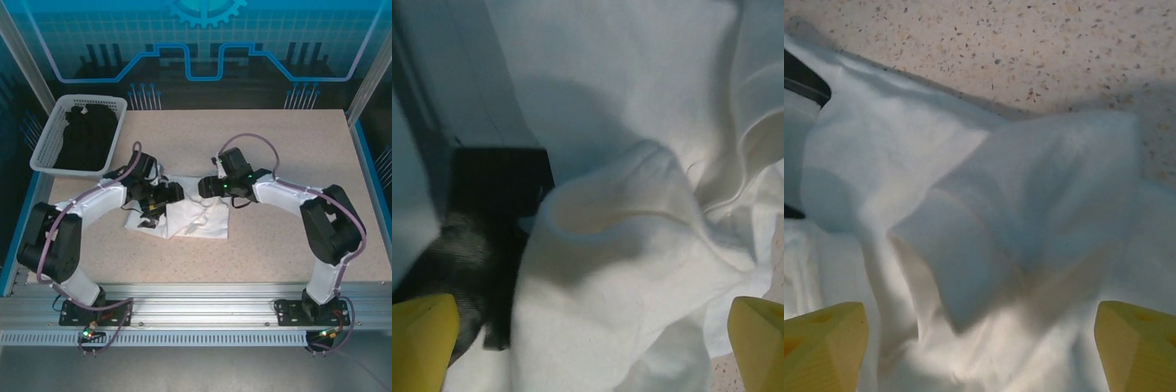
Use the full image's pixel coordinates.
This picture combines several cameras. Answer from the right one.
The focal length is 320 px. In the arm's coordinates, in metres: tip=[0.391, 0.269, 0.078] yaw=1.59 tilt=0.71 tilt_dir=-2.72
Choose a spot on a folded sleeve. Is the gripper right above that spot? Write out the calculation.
Folded sleeve: at (1040, 203)
Where the gripper would land: (1007, 303)
Offset right in the picture ≈ 0.014 m
Offset up in the picture ≈ 0.038 m
Picture right, in the arm's axes = (cos(yaw), sin(yaw)) = (cos(1.59), sin(1.59)) = (-0.019, 1.000)
Picture up, in the arm's axes = (-sin(yaw), cos(yaw)) = (-1.000, -0.019)
Move = offset right * picture right + offset up * picture up = 0.014 * (-0.019, 1.000) + 0.038 * (-1.000, -0.019) = (-0.038, 0.013) m
New position = tip + move = (0.391, 0.269) + (-0.038, 0.013) = (0.353, 0.282) m
Distance to move = sqrt((-0.038)^2 + 0.013^2) = 0.040 m
Lined up (within 0.02 m)? 0.040 >= 0.02, so no
